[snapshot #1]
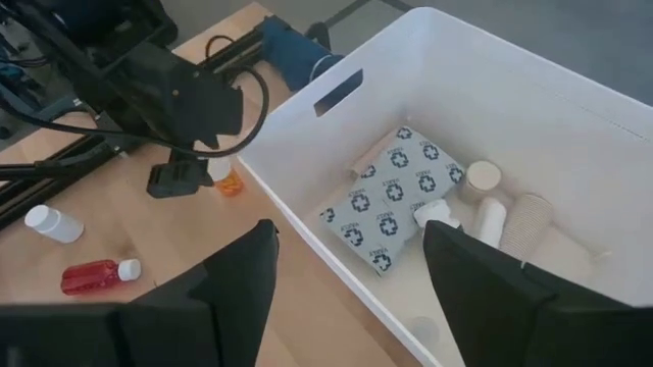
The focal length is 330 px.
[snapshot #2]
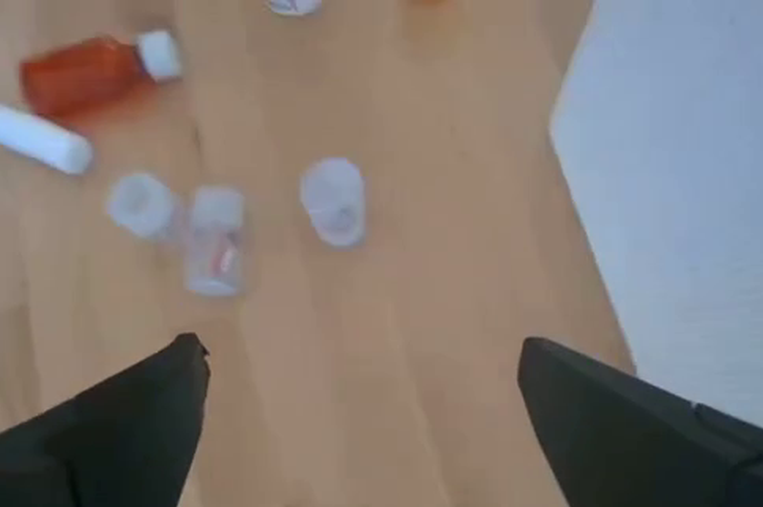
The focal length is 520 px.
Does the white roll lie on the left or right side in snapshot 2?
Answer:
Left.
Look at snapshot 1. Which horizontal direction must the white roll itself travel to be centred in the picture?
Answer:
Left.
